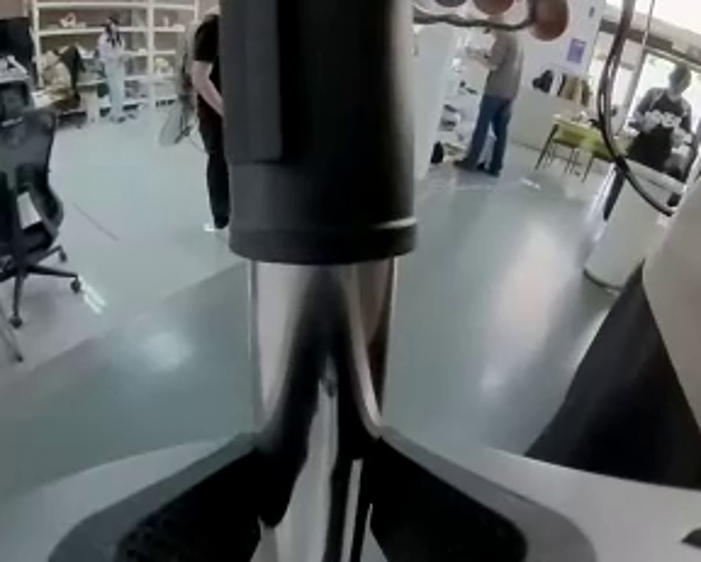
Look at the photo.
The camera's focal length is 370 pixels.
[INFO] the point at <101, 339> z distance from camera: 4.1 feet
[INFO] depth of the point at <142, 271>: 6.5 feet
[INFO] the point at <541, 405> distance to camera: 5.1 feet
[INFO] line length the chrome wand seen at <317, 407> to the point at <49, 368>: 4.9 feet
[INFO] viewer distance to the point at <69, 310>: 5.3 feet
[INFO] the point at <101, 339> to the point at <142, 271> dist: 2.8 feet
[INFO] distance from camera to the point at <1, 463>: 2.4 feet
